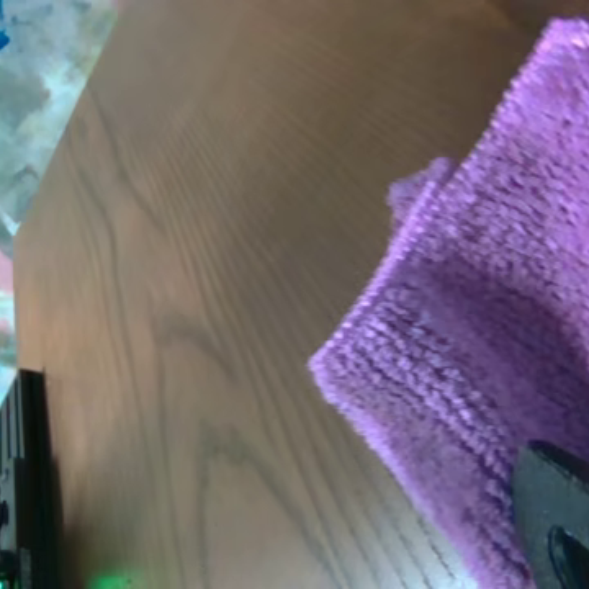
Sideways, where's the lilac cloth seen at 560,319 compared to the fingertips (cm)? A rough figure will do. Right 6 cm
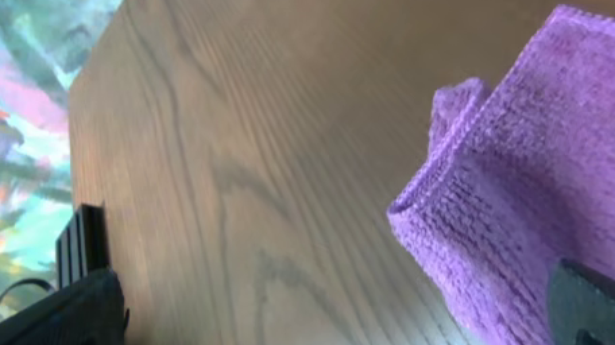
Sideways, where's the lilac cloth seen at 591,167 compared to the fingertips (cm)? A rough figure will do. Right 8 cm
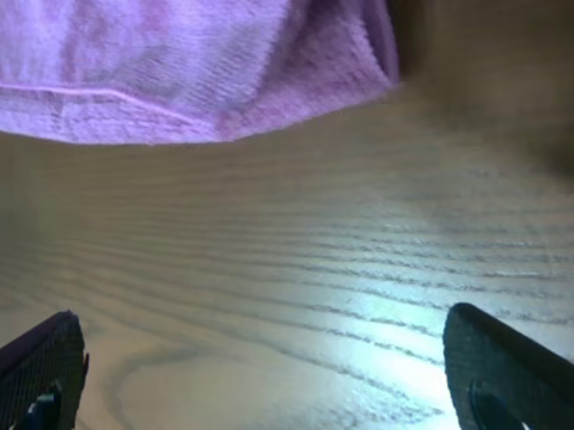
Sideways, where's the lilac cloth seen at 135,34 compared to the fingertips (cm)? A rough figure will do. Left 5 cm
